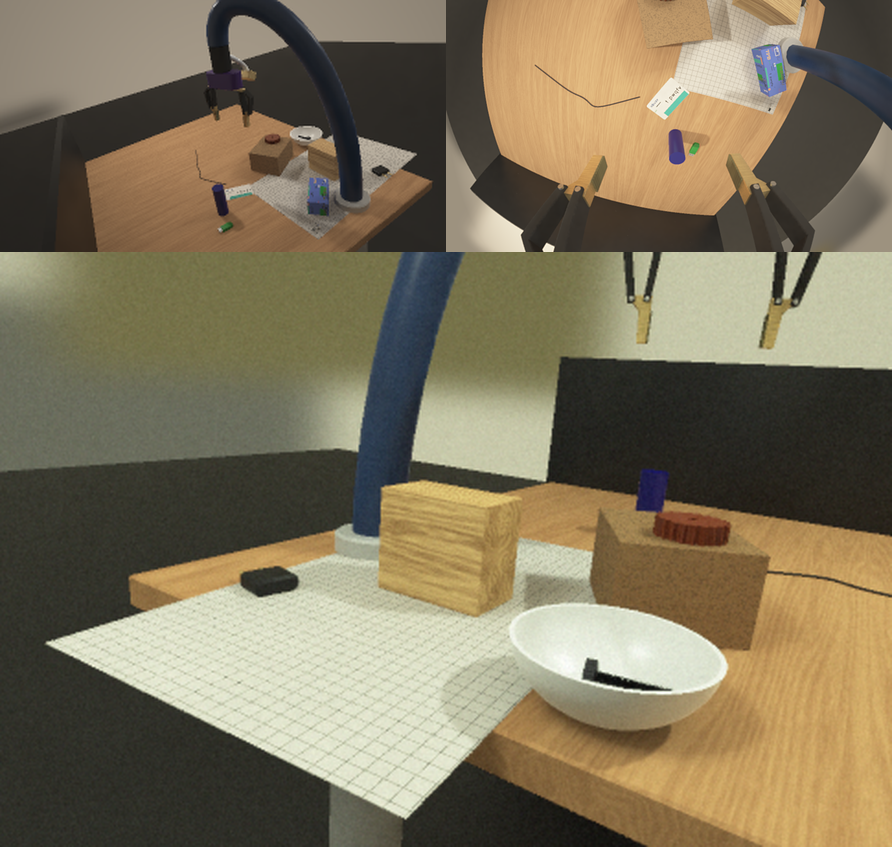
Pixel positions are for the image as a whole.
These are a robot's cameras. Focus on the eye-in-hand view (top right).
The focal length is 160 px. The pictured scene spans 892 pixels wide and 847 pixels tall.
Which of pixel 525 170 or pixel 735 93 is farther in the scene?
pixel 525 170

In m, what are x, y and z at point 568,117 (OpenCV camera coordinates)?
(-0.264, -0.021, 0.364)

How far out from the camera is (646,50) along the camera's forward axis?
29.6 cm

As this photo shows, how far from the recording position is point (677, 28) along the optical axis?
21.2cm

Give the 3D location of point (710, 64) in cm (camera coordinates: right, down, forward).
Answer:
(8.6, -12.9, 31.0)

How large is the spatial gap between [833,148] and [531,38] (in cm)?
273.0

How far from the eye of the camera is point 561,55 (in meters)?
0.29

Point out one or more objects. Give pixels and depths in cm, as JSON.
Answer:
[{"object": "block", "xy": [772, 11], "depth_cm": 18.6}, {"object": "cylinder", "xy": [676, 147], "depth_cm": 32.1}, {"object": "card", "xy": [668, 99], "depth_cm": 34.7}, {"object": "box", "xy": [674, 21], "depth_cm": 20.7}, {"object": "plug", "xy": [694, 149], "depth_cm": 40.4}, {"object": "bolt", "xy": [770, 107], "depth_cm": 34.9}]

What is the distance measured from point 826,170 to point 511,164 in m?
3.21

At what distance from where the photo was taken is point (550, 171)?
46.8 centimetres

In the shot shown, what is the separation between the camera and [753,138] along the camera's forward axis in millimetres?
404

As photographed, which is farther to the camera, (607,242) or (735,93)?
(607,242)

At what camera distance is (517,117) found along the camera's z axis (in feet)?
1.17

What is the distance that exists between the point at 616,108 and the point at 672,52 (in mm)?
176

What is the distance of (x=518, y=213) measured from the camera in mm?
312

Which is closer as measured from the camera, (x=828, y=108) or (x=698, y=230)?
(x=698, y=230)

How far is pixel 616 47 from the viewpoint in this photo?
0.950 ft

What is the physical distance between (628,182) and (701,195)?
25.7 cm
